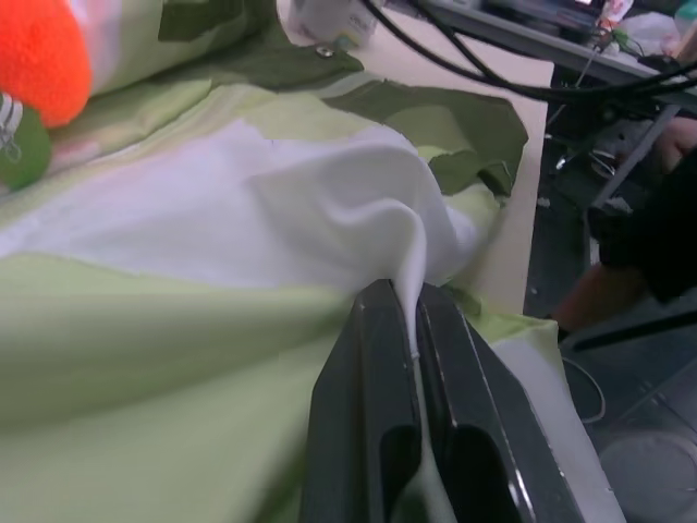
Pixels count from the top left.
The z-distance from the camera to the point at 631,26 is 1.04 meters.
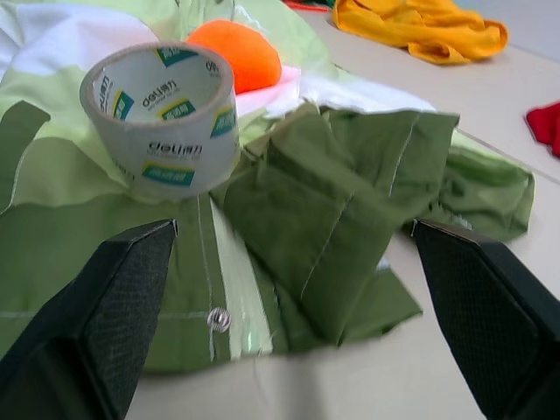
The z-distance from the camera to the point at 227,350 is 0.14 meters.
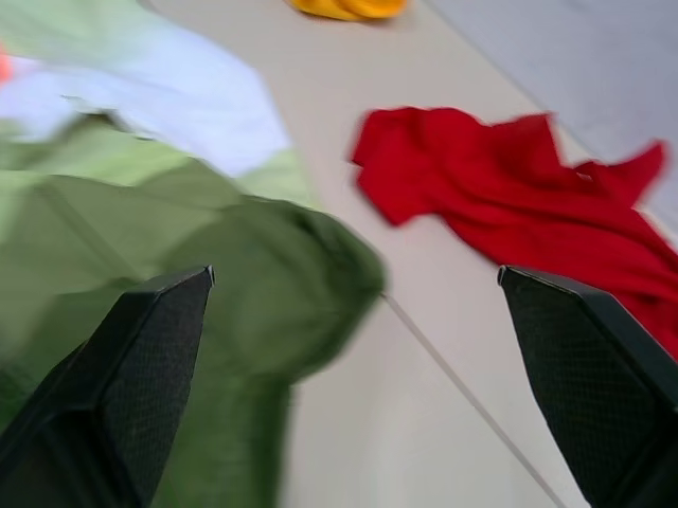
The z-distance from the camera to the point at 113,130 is 0.25 meters.
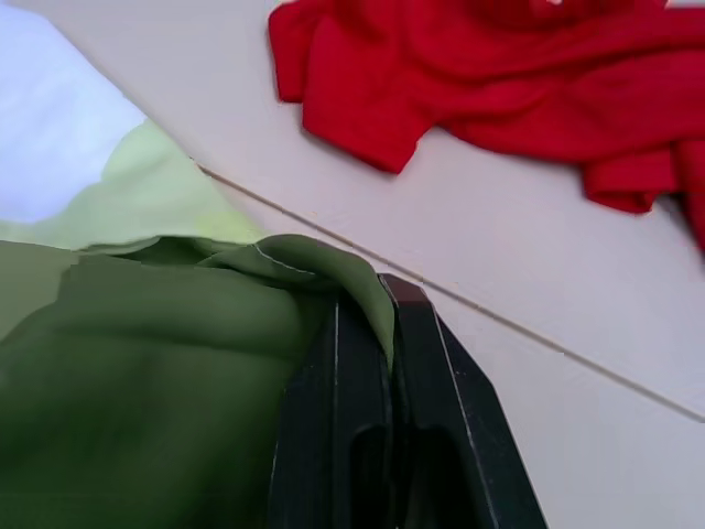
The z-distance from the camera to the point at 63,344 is 0.08 meters.
